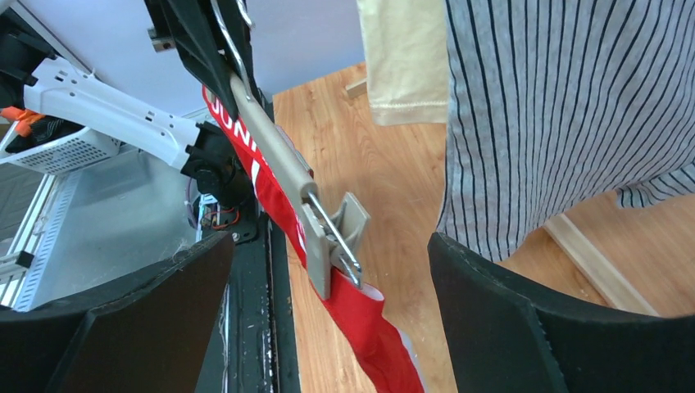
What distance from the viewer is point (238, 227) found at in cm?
59.0

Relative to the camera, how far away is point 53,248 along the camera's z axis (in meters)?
0.714

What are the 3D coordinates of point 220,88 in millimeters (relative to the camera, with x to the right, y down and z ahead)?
(-89, -76, 251)

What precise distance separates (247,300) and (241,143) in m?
0.285

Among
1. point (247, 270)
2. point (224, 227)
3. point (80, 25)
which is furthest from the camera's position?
point (80, 25)

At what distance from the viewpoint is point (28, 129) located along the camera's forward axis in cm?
77.8

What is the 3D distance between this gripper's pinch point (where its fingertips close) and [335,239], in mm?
7

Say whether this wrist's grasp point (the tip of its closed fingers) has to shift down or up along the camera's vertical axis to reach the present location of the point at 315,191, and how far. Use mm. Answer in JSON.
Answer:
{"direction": "up", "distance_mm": 21}

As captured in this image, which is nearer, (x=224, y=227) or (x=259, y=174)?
(x=259, y=174)

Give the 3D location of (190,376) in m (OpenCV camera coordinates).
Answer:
(-0.048, 0.057, 0.109)

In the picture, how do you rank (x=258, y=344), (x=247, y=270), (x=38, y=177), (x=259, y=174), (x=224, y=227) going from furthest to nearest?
(x=38, y=177) → (x=224, y=227) → (x=247, y=270) → (x=258, y=344) → (x=259, y=174)

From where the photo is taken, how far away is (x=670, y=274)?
0.382 m

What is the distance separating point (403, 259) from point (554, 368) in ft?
1.404

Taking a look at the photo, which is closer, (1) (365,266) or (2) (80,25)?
(1) (365,266)

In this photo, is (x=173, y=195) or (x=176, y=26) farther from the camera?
(x=173, y=195)

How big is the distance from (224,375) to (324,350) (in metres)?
0.139

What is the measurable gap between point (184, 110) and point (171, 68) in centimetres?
11.1

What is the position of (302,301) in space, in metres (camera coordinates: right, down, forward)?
(-0.059, 0.149, 0.490)

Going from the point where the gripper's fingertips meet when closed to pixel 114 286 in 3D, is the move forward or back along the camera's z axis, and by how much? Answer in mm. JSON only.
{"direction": "back", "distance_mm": 63}

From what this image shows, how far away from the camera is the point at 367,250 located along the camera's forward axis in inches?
19.93

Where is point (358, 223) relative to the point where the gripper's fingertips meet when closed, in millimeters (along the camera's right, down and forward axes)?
(12, -7, 8)

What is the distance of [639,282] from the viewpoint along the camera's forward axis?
387 mm

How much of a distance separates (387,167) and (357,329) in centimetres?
43.2

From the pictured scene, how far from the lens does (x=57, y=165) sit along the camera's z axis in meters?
0.820

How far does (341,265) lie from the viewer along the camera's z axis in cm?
16.3

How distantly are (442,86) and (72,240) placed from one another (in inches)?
31.55

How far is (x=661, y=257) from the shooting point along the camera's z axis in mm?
394
